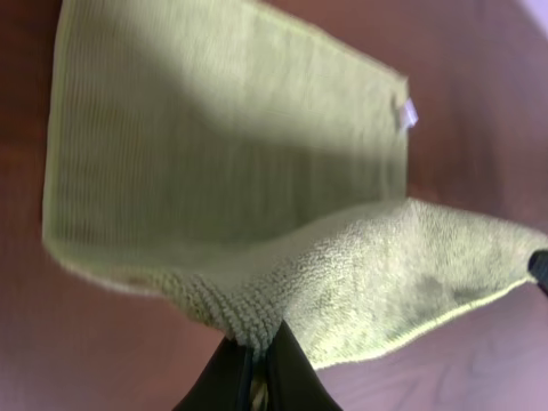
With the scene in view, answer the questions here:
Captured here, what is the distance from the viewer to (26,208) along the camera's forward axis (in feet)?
0.51

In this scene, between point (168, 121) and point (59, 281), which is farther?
point (168, 121)

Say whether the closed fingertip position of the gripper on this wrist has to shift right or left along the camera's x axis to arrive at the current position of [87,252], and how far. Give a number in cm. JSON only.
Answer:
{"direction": "left", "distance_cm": 8.2}

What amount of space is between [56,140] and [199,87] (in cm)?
8.5

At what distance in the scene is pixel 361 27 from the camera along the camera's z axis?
0.33m

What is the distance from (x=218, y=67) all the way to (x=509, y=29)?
0.61 metres

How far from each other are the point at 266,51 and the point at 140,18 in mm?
88

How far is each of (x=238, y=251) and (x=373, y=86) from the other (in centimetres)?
21.2

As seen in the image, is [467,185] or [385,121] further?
[467,185]

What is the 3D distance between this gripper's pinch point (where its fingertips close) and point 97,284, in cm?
11.2

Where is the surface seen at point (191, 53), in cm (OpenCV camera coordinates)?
(-4.8, -8.7, 21.0)

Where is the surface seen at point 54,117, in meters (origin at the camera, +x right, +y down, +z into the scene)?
(-0.099, -0.040, 0.162)

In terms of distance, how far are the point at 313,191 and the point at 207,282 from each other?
0.20 m

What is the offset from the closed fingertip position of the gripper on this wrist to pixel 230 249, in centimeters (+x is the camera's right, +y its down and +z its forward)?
(-2.0, -0.8, 12.2)

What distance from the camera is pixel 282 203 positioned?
256 millimetres

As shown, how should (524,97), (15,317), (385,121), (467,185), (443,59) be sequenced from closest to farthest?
(15,317), (385,121), (443,59), (467,185), (524,97)

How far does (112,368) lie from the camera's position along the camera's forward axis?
0.587ft

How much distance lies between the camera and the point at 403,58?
0.38 meters

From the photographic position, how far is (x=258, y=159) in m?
0.24

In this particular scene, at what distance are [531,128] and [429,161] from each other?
431mm

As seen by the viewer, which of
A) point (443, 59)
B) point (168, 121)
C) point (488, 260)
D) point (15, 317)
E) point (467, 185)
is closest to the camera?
point (15, 317)

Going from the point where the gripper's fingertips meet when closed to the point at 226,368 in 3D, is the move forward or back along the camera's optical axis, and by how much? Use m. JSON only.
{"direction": "back", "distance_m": 0.029}

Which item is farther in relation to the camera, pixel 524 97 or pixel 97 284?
pixel 524 97

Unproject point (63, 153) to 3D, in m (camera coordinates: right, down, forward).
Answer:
(-0.096, -0.024, 0.164)

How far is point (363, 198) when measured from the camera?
1.065 ft

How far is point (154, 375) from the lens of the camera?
0.636ft

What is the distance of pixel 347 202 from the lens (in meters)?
0.31
